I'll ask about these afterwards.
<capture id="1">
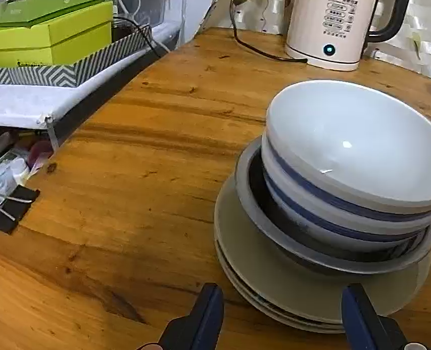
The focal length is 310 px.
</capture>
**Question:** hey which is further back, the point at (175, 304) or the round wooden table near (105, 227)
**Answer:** The round wooden table near (105, 227)

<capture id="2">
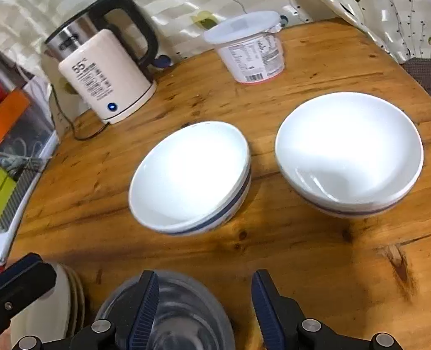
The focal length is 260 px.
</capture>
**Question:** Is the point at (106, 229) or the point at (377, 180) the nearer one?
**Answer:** The point at (377, 180)

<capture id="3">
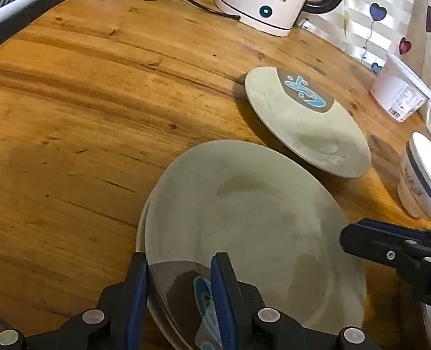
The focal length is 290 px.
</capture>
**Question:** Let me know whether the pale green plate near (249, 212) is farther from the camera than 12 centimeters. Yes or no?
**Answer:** Yes

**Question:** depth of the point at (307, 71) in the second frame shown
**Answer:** 34.4 centimeters

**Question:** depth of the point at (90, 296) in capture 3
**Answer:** 12.1 centimeters

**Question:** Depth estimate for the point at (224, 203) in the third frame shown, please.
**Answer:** 16.4 centimeters

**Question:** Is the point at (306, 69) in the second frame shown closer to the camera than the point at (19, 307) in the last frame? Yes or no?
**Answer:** No

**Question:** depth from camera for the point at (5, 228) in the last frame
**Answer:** 12.0 centimeters

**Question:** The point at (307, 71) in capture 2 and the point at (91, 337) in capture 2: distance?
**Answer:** 39.3 centimeters

